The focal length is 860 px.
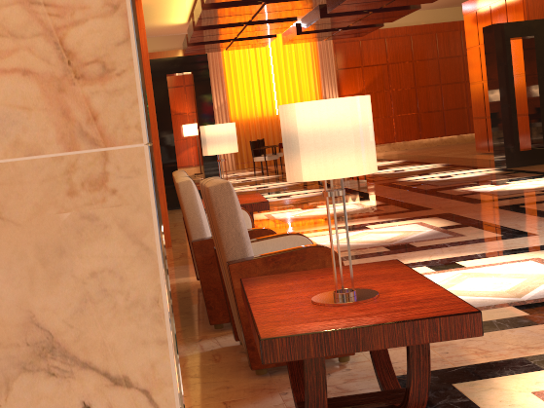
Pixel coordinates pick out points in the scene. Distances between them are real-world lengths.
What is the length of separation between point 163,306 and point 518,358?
2.85m

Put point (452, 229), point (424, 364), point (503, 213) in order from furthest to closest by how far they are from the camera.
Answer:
1. point (503, 213)
2. point (452, 229)
3. point (424, 364)

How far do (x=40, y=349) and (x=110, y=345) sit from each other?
0.41 ft

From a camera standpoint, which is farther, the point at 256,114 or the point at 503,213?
the point at 256,114

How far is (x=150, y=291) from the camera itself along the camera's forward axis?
1.58m

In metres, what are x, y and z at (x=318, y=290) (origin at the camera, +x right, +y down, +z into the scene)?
(0.18, 0.34, 3.42)

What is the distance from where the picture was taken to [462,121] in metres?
26.9

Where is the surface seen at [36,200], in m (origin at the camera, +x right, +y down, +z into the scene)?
(-0.42, -0.01, 1.54)

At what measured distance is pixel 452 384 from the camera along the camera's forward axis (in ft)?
12.4

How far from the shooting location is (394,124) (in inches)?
1046

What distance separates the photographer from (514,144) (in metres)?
15.0

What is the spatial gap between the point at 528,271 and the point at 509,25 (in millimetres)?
9762

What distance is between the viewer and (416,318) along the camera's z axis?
2.78 m

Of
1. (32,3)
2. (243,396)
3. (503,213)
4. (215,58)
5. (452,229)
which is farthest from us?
(215,58)

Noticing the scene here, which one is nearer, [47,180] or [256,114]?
[47,180]

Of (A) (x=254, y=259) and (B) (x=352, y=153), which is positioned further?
(A) (x=254, y=259)

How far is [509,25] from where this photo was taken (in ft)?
48.7

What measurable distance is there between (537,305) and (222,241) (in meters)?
2.00

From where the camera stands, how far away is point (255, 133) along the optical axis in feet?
85.1

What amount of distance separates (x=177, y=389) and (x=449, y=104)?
26009 mm

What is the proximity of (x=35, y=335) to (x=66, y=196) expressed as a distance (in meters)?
0.26

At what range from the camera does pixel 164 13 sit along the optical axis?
2071 cm

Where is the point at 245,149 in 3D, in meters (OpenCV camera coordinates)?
(-0.79, -1.64, 25.86)
